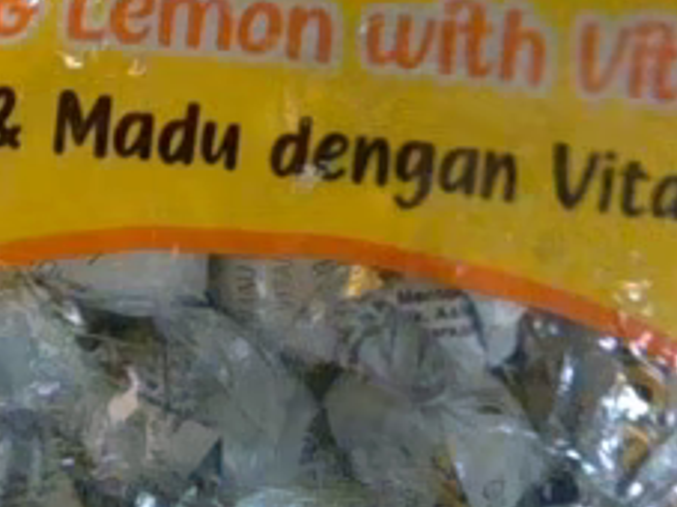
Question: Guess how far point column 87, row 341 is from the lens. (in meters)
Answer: Roughly 0.084 meters from the viewpoint.

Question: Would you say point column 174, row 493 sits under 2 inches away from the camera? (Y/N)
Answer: N

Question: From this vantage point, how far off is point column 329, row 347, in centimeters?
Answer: Its depth is about 8.6 centimeters.

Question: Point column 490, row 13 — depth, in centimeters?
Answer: The depth is 8.2 centimeters.

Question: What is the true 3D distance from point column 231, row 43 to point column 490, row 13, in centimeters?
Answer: Approximately 2.1 centimeters.

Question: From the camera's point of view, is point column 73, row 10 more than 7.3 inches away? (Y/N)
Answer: N

